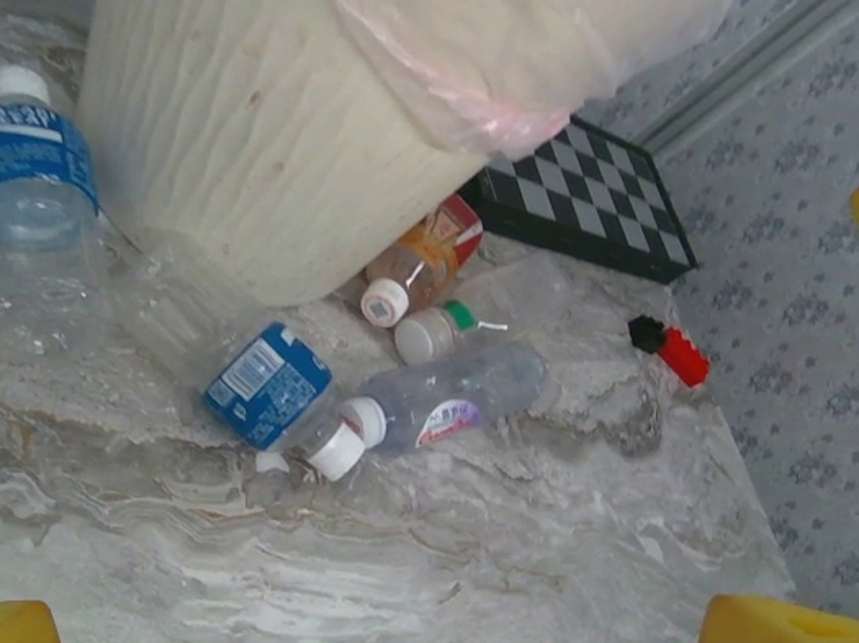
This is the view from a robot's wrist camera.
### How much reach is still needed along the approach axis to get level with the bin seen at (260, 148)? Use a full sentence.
Ignoring sideways offset, the bin seen at (260, 148) is ahead of the fingertips along the tool axis by 25 cm.

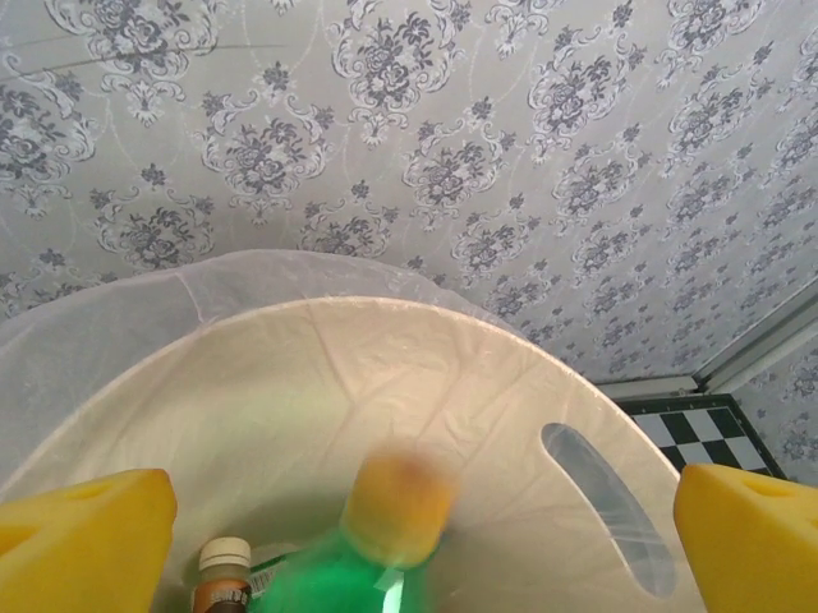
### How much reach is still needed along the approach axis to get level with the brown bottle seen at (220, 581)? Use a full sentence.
Ignoring sideways offset, the brown bottle seen at (220, 581) is ahead of the fingertips along the tool axis by 14 cm.

